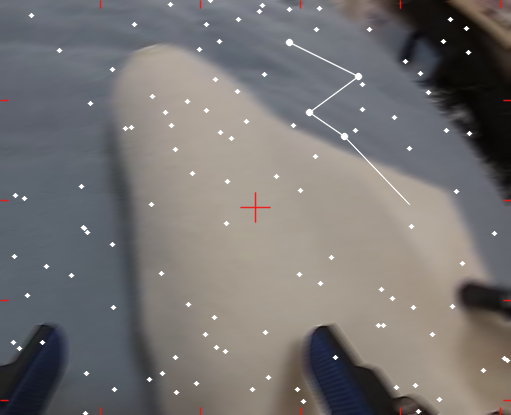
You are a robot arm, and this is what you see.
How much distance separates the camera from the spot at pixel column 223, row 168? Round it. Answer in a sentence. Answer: The spot at pixel column 223, row 168 sits 7 inches from the camera.
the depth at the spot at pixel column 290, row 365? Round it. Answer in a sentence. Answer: The distance between the camera and the spot at pixel column 290, row 365 comes out to 5 inches.
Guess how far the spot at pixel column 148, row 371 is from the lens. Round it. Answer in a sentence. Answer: The scene depth at the spot at pixel column 148, row 371 is 7 inches.
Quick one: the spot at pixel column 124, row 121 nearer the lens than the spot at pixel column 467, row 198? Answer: Yes.
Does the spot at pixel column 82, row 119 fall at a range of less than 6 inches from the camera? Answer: No.
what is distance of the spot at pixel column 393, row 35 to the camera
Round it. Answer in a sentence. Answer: The picture puts the spot at pixel column 393, row 35 at a depth of 44 inches.
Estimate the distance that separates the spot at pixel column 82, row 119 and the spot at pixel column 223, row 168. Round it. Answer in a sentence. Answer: Between the spot at pixel column 82, row 119 and the spot at pixel column 223, row 168, the distance is 6 inches.
